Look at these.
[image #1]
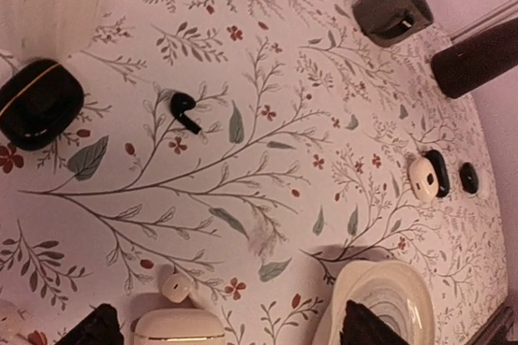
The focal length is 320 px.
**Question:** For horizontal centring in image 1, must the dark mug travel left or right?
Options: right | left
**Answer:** left

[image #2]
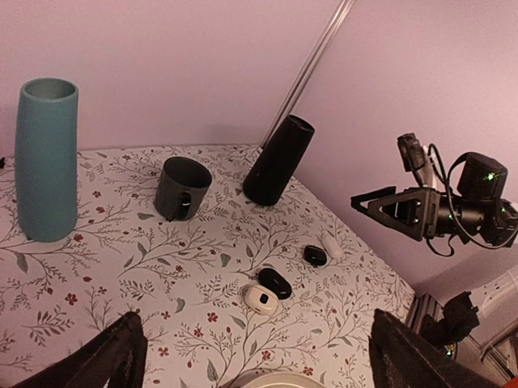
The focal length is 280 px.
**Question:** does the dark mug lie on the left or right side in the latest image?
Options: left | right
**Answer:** left

